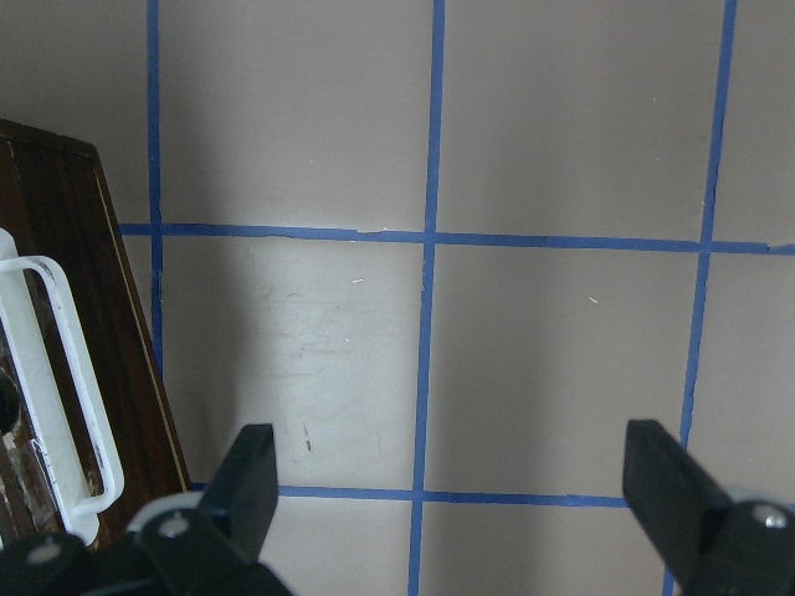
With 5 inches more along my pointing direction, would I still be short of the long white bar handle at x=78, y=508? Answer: yes
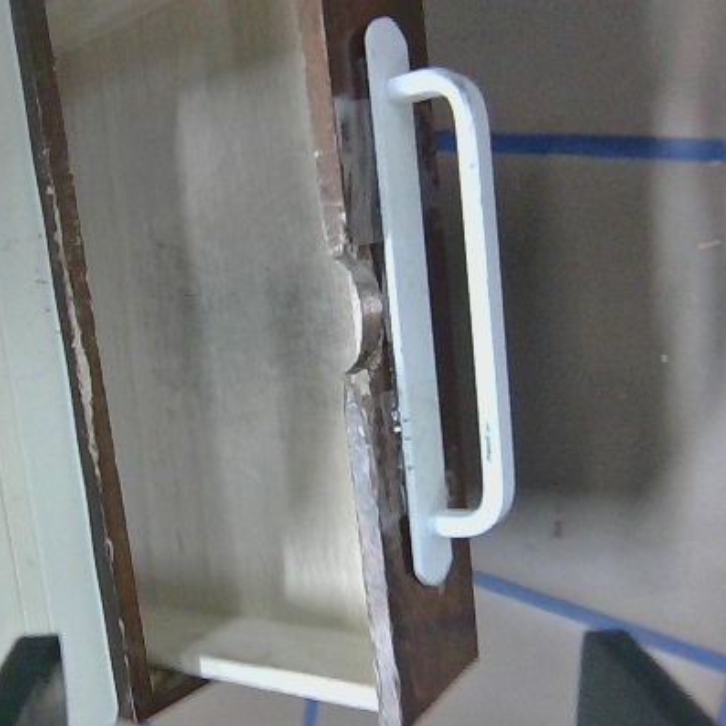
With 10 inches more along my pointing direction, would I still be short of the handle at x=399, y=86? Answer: no
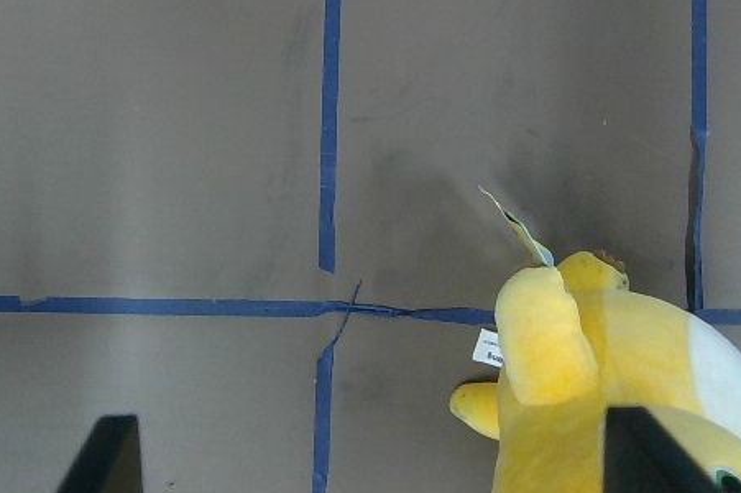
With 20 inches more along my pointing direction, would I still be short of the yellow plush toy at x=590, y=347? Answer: no
